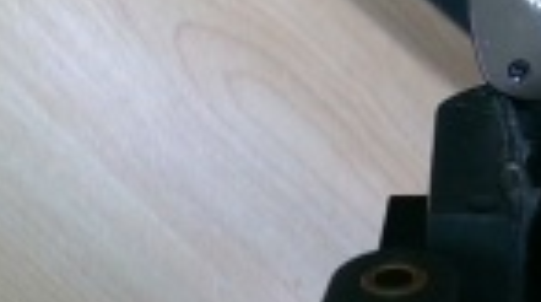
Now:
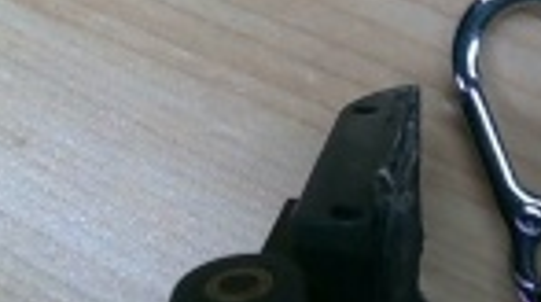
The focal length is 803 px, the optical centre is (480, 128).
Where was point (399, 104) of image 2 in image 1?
on the gripper
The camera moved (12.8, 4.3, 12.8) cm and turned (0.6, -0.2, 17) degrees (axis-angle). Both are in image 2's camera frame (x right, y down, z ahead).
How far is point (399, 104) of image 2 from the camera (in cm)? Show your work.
Match in image 1: it moves with the camera, so can't triangulate
Estimated depth ≈ 9.4 cm
